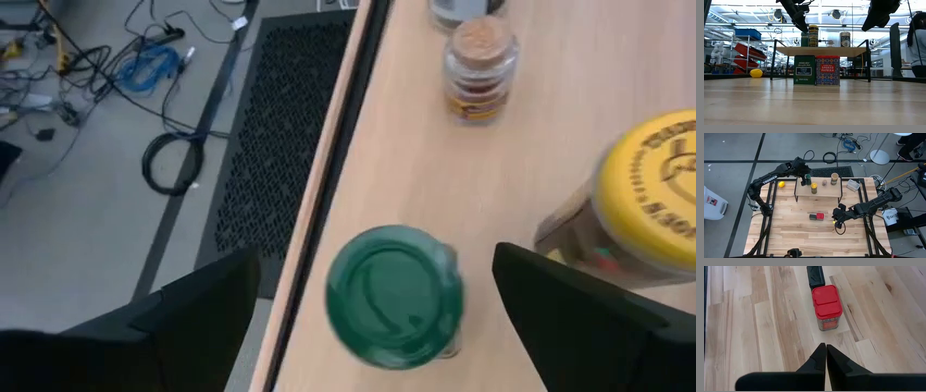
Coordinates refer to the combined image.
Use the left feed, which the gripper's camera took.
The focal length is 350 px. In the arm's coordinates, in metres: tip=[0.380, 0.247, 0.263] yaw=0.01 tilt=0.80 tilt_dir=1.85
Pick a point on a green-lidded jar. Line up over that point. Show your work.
Green-lidded jar: pixel (396, 294)
Spot straight below the gripper: (385, 263)
Offset right in the picture ≈ 0.003 m
Offset up in the picture ≈ -0.010 m
Picture right, in the arm's axes = (cos(yaw), sin(yaw)) = (cos(0.01), sin(0.01)) = (1.000, 0.010)
Picture up, in the arm's axes = (-sin(yaw), cos(yaw)) = (-0.010, 1.000)
Move = offset right * picture right + offset up * picture up = 0.003 * (1.000, 0.010) + (-0.010) * (-0.010, 1.000) = (0.003, -0.010) m
New position = tip + move = (0.380, 0.247) + (0.003, -0.010) = (0.383, 0.237) m
Length of the move = sqrt(0.003^2 + (-0.010)^2) = 0.010 m
Lined up before the move (within 0.02 m)? 0.010 < 0.02, so yes
